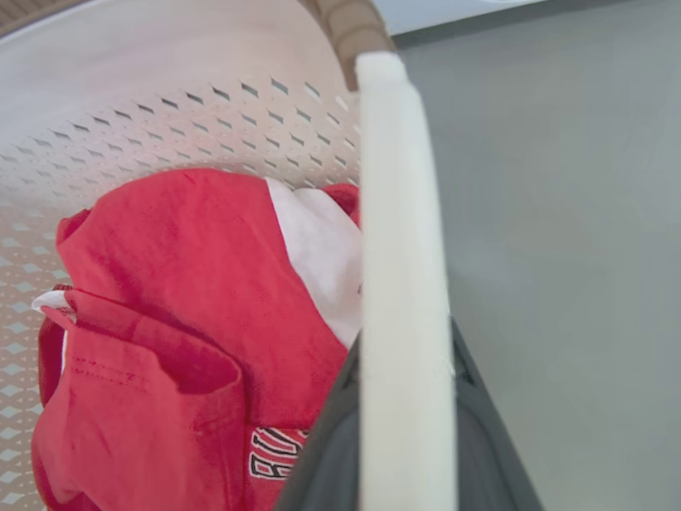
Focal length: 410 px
Prompt: Is pixel (272, 382) more remote from the camera than pixel (128, 163)?
Response: no

Prompt: What's the distance from my viewpoint to pixel (226, 330)? Report lengths in centimetres.
Response: 18.4 cm

Prompt: Please report the distance between the lens and pixel (308, 165). Report lengths in centimetres.
Response: 18.8 cm

Prompt: What's the length of the vector from pixel (260, 289) to pixel (308, 165)? Report lengths in centimetres.
Response: 5.8 cm

Prompt: Estimate the real-world distance between pixel (128, 163) and pixel (228, 305). Report lengths in centimetres.
Response: 8.9 cm

